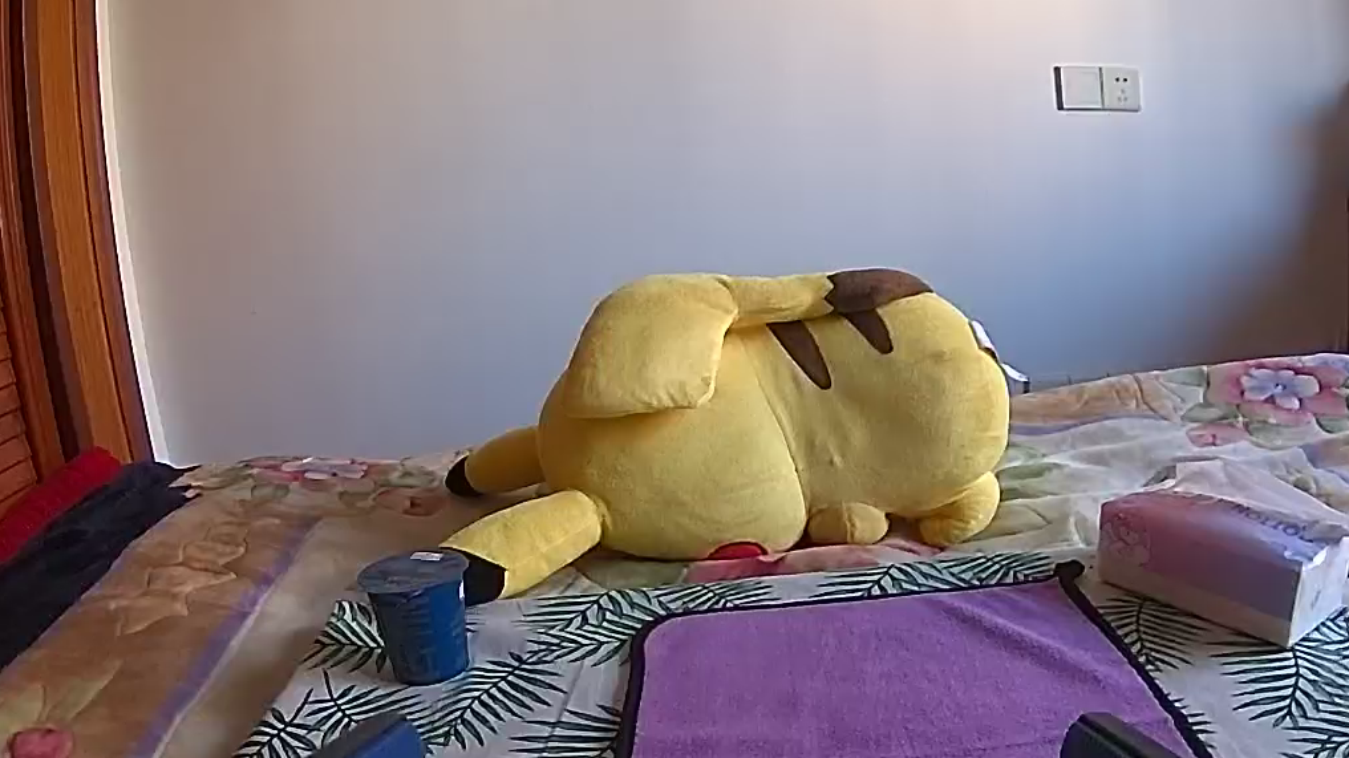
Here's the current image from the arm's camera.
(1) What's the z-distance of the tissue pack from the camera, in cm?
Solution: I'd estimate 55.1 cm.
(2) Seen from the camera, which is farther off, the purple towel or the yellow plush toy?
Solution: Looks like the yellow plush toy.
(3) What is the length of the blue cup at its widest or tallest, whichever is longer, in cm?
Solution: Approximately 7.9 cm.
